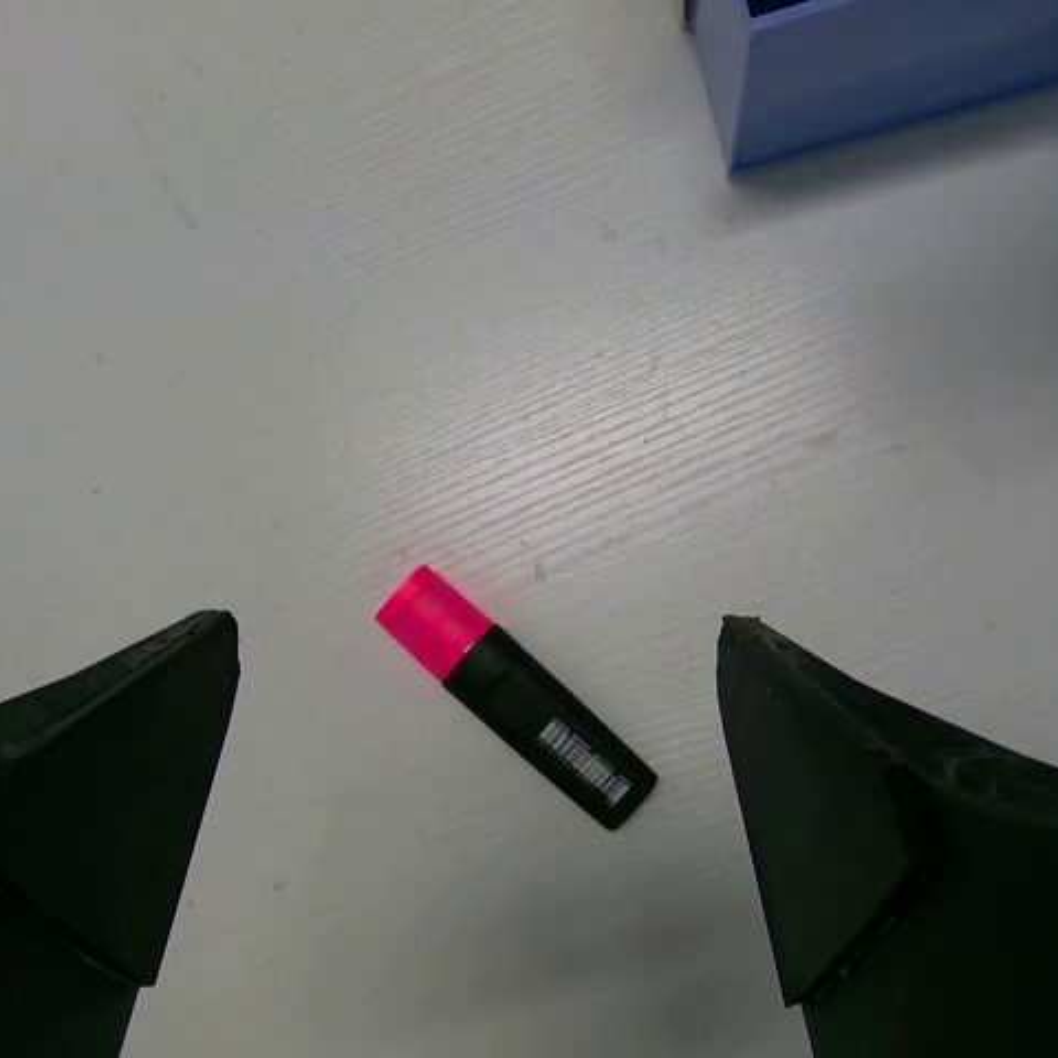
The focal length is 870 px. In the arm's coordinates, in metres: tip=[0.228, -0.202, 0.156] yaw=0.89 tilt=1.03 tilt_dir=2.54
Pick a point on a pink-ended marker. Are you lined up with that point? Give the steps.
Pink-ended marker: at (514, 695)
Spot straight below the gripper: (546, 649)
Error right in the picture ~ -0.009 m
Error up in the picture ~ -0.015 m
Picture right, in the arm's axes = (cos(yaw), sin(yaw)) = (cos(0.89), sin(0.89)) = (0.629, 0.777)
Picture up, in the arm's axes = (-sin(yaw), cos(yaw)) = (-0.777, 0.629)
Move = error right * picture right + error up * picture up = -0.009 * (0.629, 0.777) + (-0.015) * (-0.777, 0.629) = (0.006, -0.016) m
New position = tip + move = (0.228, -0.202) + (0.006, -0.016) = (0.234, -0.218) m
Length of the move = sqrt(0.006**2 + (-0.016)**2) = 0.017 m
Lined up (within 0.02 m)? 0.017 < 0.02, so yes
